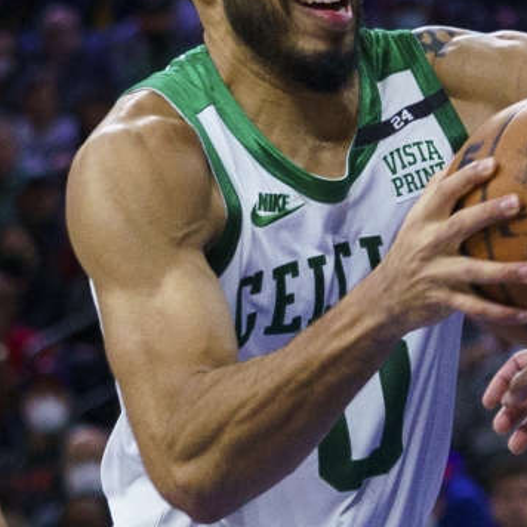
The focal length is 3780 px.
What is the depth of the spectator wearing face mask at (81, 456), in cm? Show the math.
Opposite edges: (85, 424), (78, 496)
True span ~ 29.4 cm
Apparent span = sqrt((85 - 78)**2 + (496 - 424)**2) = 72 px
Distance = focal length * true span / apparent span = 3780 * 29.4 / 72 = 1543.5 cm
